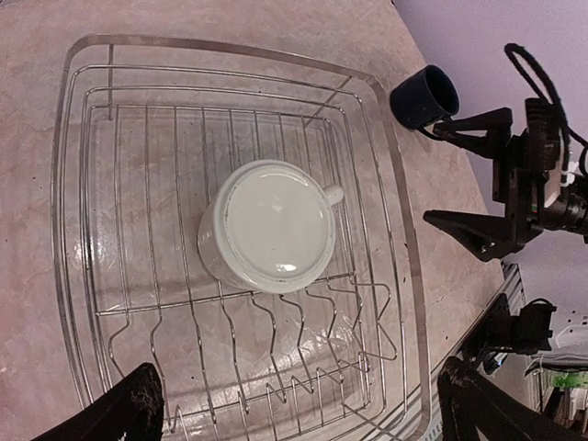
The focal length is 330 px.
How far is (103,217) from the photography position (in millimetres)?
273

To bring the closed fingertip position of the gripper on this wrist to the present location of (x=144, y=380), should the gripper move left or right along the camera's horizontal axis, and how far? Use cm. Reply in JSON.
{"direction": "left", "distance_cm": 4.8}

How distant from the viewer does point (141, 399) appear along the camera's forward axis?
8.0cm

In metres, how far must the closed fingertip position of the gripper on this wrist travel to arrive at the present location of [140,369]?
0.05

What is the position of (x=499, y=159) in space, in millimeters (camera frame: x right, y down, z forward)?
(201, -61, 272)

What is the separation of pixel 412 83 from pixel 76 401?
597 mm

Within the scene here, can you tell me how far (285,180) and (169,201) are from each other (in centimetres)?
13.3

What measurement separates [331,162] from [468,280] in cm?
35.6

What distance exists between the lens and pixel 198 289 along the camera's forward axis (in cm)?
30.8

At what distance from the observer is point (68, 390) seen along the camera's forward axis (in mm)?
224

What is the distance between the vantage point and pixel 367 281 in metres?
0.42

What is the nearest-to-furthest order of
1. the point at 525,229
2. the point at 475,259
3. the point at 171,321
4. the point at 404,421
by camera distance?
the point at 525,229 → the point at 171,321 → the point at 404,421 → the point at 475,259

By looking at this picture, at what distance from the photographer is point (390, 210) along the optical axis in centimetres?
45.7

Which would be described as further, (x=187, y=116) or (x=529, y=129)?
(x=187, y=116)

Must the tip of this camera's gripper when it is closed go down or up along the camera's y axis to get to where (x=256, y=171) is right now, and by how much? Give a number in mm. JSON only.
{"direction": "up", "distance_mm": 87}

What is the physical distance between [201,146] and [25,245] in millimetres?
211

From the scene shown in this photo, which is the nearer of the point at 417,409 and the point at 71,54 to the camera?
the point at 71,54

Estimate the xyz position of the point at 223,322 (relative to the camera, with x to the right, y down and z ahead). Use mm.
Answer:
(-72, 103, 314)

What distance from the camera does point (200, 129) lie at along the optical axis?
1.101ft

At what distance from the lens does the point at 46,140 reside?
0.25m

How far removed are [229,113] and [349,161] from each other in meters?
0.17

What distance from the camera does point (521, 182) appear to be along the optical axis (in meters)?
0.22

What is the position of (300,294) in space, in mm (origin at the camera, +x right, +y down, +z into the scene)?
(7, 83, 363)

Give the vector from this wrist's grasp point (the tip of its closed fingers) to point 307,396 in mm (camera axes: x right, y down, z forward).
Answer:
(13, 155, 250)

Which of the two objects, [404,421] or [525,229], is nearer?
[525,229]

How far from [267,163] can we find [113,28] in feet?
0.91

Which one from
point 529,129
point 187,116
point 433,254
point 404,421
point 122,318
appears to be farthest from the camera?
point 433,254
